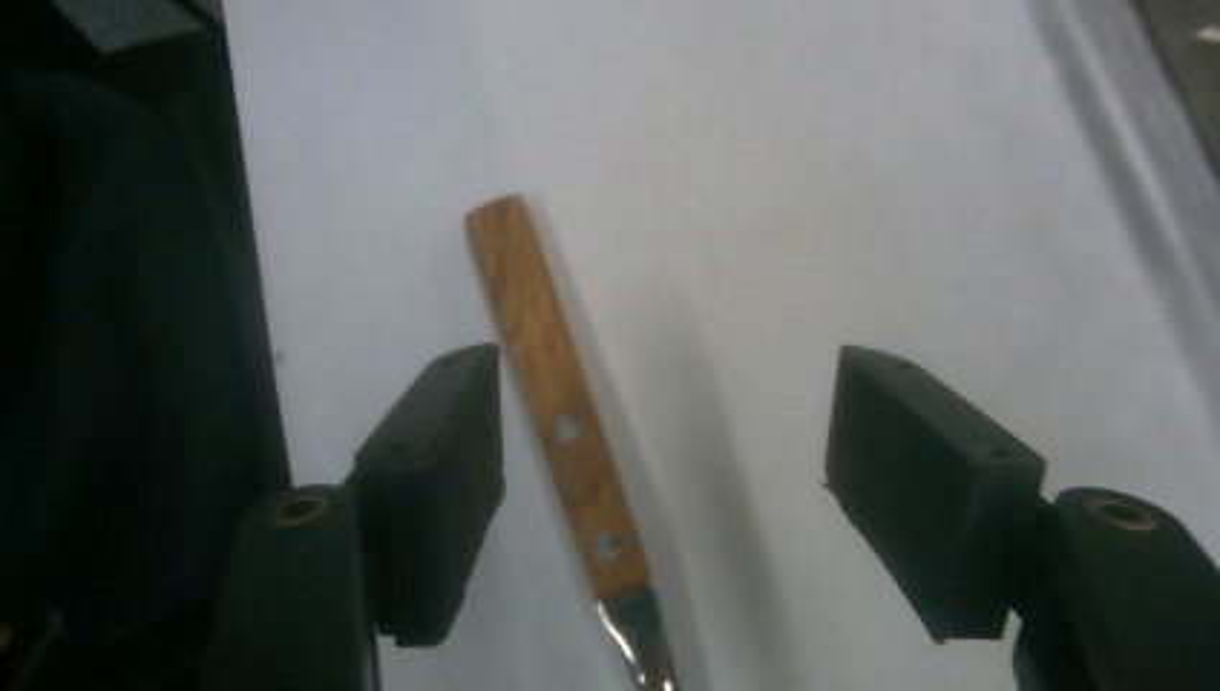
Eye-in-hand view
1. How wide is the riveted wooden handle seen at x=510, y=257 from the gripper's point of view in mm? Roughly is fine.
13
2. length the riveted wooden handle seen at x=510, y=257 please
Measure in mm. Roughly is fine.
97
